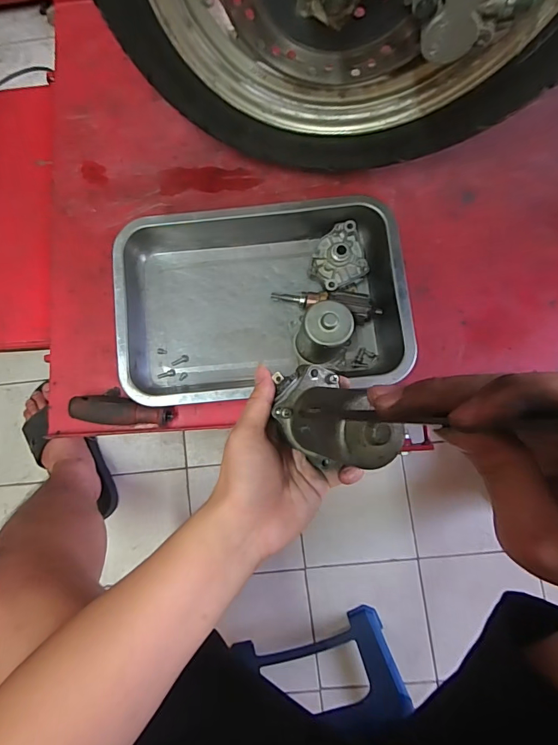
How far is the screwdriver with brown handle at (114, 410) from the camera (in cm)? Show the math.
Opposite edges: (68, 407), (173, 414)
True span ≈ 11.8 cm
Span in pixels = √((173 - 68)² + (414 - 407)²) = 105 px
Focal length ≈ 420 px
Distance from the camera = focal length × true span / span in pixels = 420 × 11.8 / 105 = 47.2 cm
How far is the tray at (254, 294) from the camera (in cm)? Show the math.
Opposite edges: (115, 315), (407, 287)
True span ≈ 33.1 cm
Span in pixels = √((407 - 115)² + (315 - 287)²) = 293 px
Distance from the camera = focal length × true span / span in pixels = 420 × 33.1 / 293 = 47.4 cm
